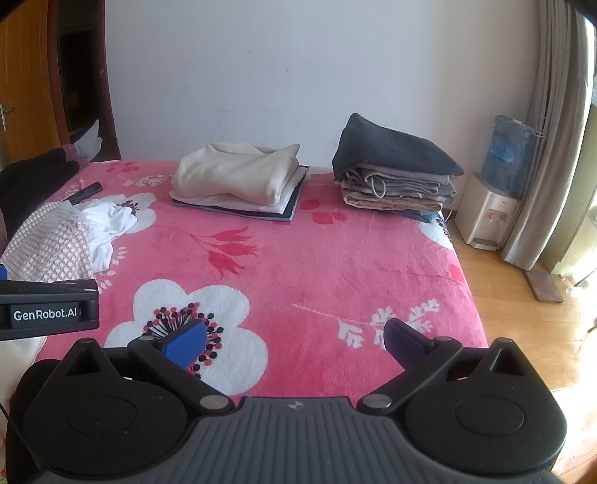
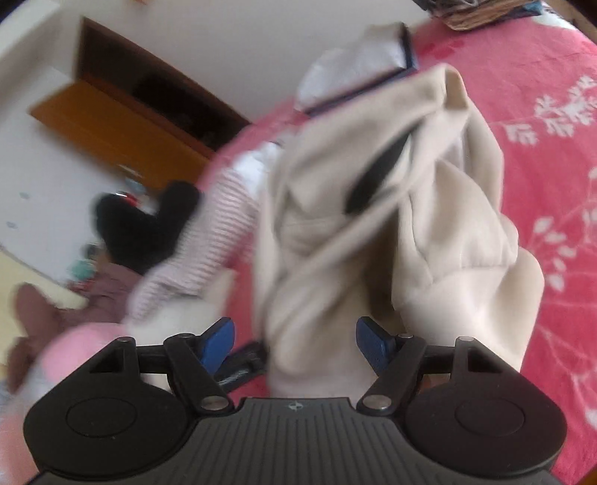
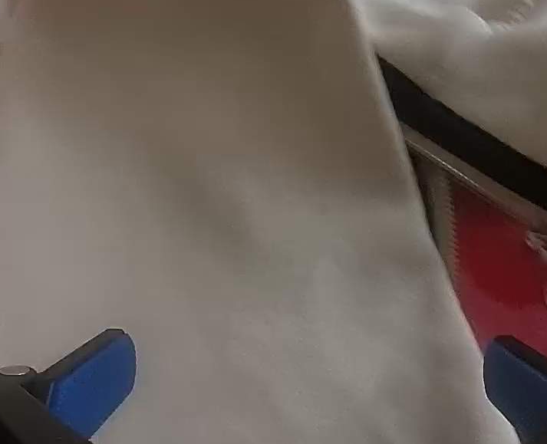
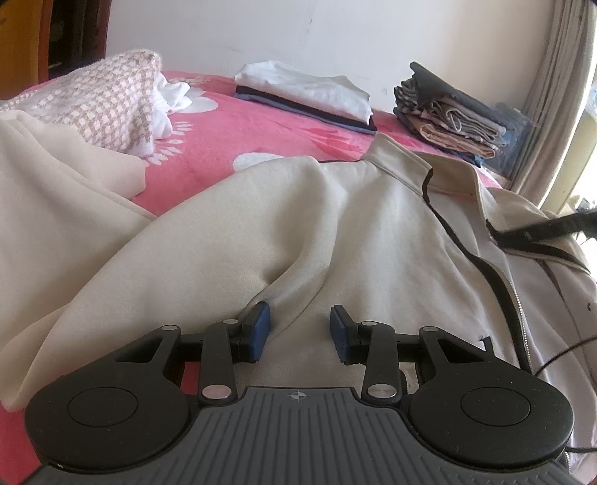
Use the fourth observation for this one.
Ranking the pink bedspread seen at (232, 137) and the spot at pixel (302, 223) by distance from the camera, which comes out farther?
the pink bedspread seen at (232, 137)
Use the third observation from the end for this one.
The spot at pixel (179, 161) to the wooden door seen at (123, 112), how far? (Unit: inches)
28 inches
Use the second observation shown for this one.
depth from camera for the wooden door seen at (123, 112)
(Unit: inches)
70 inches
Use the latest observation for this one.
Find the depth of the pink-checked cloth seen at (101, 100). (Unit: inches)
8 inches
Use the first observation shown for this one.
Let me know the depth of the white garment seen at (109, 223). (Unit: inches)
20 inches
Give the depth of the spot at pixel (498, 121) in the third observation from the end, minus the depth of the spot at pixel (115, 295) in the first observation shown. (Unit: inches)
-6 inches
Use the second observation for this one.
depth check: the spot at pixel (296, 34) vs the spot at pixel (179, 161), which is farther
the spot at pixel (179, 161)
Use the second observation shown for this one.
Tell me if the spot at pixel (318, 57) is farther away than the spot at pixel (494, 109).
yes
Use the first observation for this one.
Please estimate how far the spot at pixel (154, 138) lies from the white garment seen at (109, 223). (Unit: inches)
51 inches
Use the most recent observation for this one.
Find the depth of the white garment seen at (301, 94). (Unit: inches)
18 inches
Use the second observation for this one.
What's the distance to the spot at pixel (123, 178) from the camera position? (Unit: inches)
72 inches
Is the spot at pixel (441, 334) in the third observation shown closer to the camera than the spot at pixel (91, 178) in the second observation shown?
yes
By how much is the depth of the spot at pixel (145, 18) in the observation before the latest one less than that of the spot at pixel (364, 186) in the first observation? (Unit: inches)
14 inches
